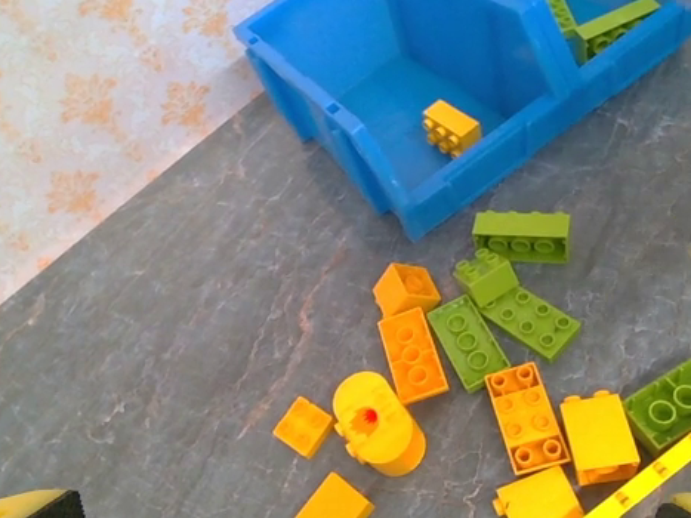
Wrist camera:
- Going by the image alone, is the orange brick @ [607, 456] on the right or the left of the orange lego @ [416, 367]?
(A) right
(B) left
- A
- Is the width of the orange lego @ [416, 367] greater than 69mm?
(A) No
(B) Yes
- A
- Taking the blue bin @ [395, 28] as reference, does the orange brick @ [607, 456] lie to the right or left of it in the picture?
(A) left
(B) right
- B
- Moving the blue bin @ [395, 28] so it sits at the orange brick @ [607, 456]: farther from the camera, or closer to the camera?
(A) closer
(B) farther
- A
